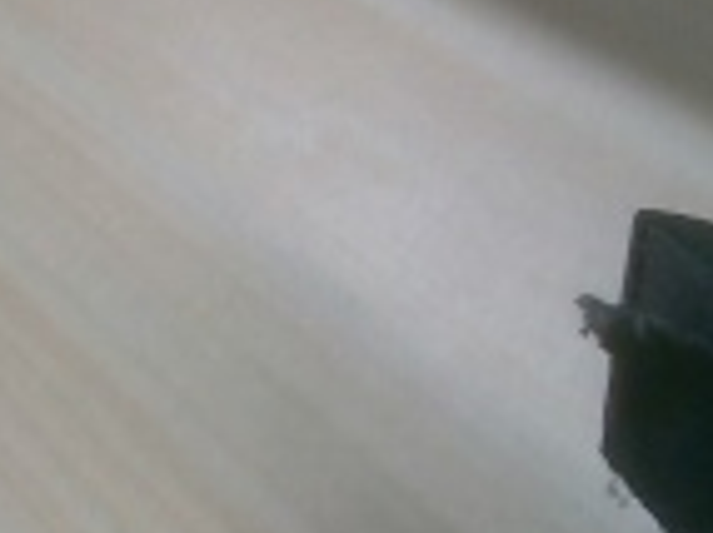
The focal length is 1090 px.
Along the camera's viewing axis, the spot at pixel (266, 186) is 0.188 meters out.
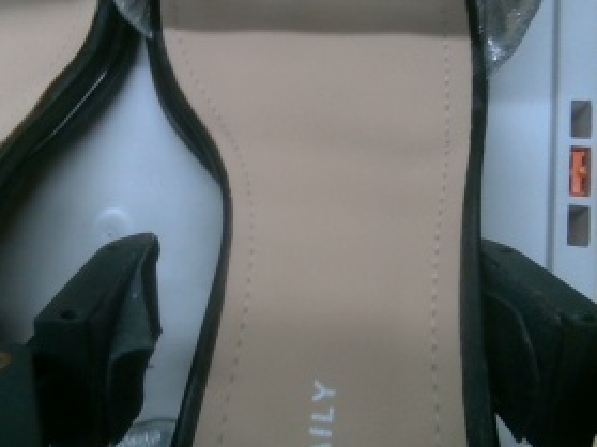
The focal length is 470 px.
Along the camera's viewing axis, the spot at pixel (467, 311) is 0.077 meters out.
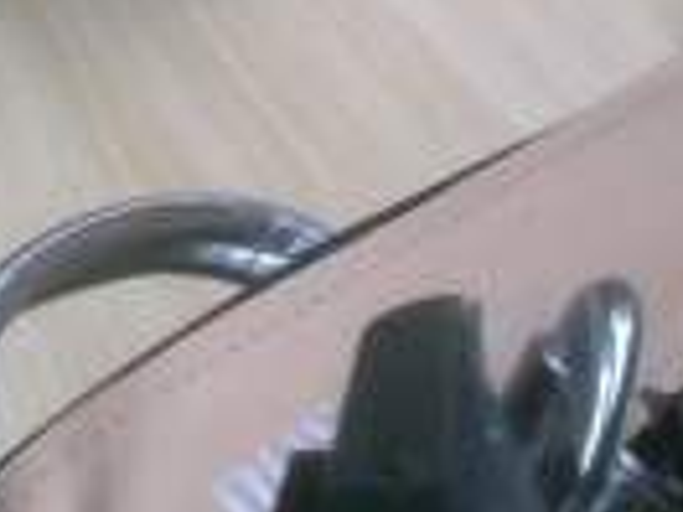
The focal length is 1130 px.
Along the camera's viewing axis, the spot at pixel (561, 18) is 0.215 meters out.
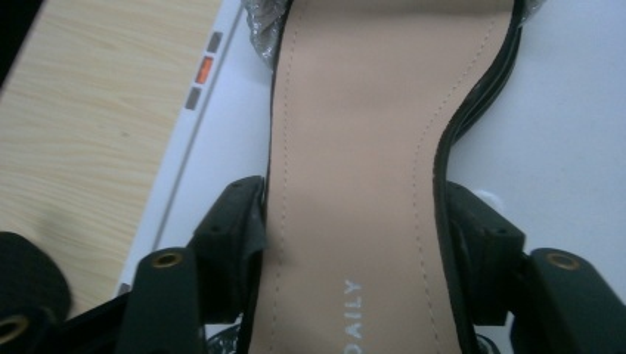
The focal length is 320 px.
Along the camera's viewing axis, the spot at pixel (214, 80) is 0.131 meters out.
